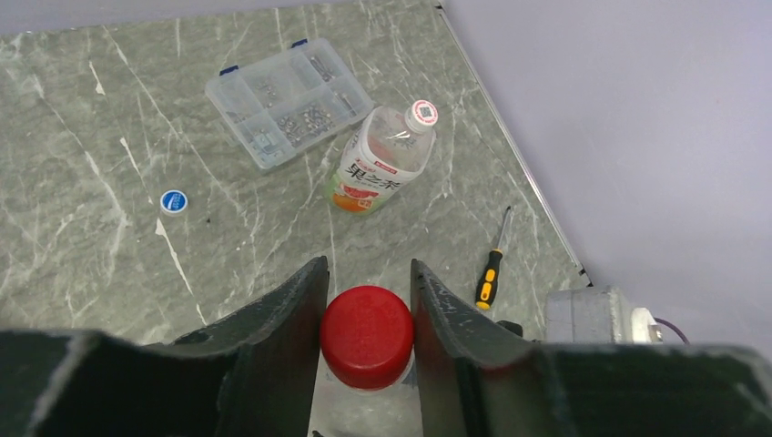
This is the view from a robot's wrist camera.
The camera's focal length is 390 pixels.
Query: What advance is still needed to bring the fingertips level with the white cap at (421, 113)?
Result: Roughly 24.8 centimetres
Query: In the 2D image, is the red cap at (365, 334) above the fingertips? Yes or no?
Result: No
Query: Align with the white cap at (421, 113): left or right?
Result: Right
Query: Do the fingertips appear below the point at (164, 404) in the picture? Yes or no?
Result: No
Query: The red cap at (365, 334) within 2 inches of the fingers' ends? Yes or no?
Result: Yes
